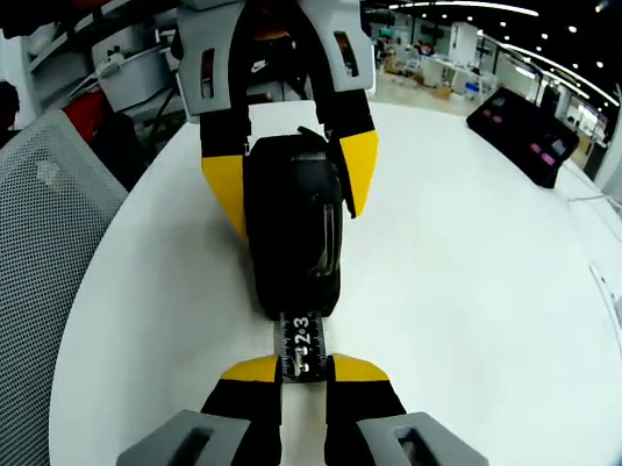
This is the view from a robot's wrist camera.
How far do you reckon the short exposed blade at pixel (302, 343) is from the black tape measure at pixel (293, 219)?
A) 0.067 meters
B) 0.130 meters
A) 0.067 meters
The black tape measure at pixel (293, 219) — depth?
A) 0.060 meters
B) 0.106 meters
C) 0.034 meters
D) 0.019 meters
B) 0.106 meters
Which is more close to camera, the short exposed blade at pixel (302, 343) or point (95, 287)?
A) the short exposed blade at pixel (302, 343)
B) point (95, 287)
A) the short exposed blade at pixel (302, 343)
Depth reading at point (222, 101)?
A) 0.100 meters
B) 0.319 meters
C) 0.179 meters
A) 0.100 meters
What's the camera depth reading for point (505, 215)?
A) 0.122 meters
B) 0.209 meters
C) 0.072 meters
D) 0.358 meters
B) 0.209 meters
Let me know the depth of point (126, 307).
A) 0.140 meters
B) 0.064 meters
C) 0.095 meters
A) 0.140 meters
